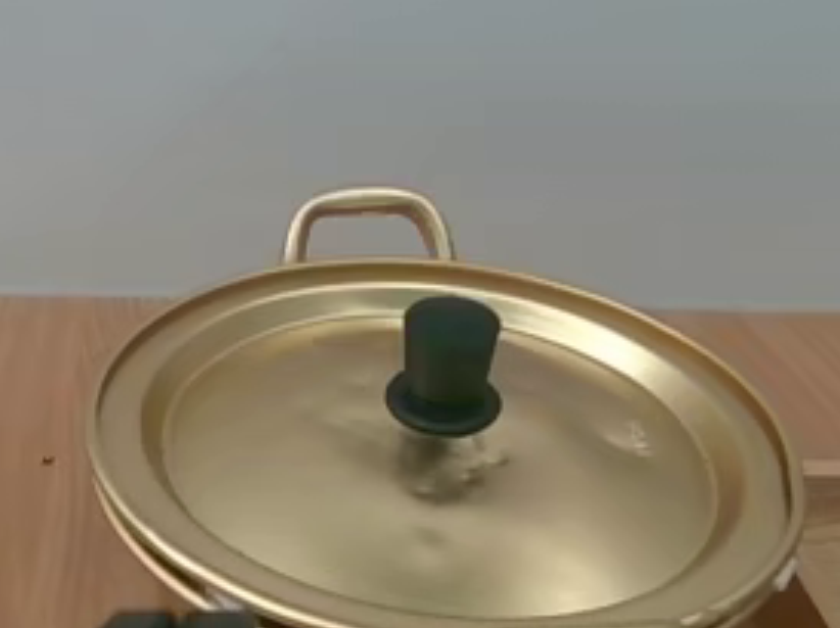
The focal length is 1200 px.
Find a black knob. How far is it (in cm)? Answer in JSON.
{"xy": [442, 393], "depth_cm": 28.0}
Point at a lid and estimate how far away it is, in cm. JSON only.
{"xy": [406, 454], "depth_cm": 27.3}
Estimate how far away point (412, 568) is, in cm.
24.4
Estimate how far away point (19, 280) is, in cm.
48.5
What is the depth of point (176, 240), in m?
0.481
